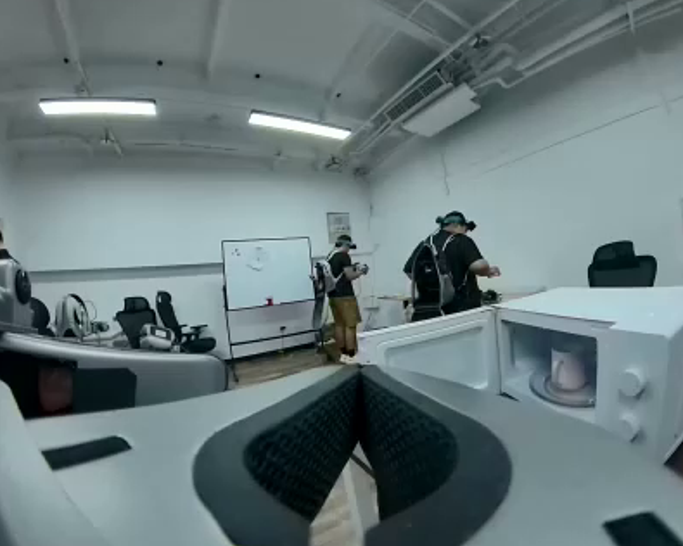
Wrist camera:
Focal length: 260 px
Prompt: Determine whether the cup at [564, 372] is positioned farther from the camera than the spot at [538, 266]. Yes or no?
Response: no

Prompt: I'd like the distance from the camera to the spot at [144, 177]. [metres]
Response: 3.062 metres

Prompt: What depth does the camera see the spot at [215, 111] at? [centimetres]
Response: 280.3 centimetres

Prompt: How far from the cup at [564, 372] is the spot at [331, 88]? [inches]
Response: 138.2 inches

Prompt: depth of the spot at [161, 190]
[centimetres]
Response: 318.7 centimetres

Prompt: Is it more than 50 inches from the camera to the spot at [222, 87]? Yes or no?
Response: yes

